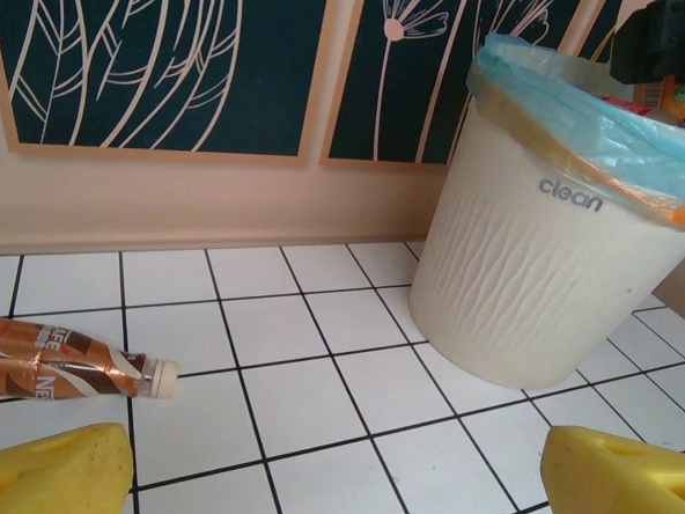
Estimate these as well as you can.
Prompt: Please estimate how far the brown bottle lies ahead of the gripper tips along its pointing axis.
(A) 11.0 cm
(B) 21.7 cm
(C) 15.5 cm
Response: (B)

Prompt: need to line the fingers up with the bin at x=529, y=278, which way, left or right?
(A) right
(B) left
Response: (A)

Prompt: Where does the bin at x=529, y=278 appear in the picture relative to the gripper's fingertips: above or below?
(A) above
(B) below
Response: (A)

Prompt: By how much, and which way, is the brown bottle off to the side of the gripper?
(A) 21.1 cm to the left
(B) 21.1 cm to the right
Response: (A)

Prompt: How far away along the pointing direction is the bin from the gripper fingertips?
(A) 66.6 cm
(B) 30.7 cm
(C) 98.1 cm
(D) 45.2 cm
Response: (B)

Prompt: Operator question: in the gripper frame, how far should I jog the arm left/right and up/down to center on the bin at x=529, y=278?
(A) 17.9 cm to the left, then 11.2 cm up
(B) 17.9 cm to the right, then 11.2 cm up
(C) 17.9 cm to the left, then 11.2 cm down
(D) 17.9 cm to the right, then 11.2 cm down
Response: (D)

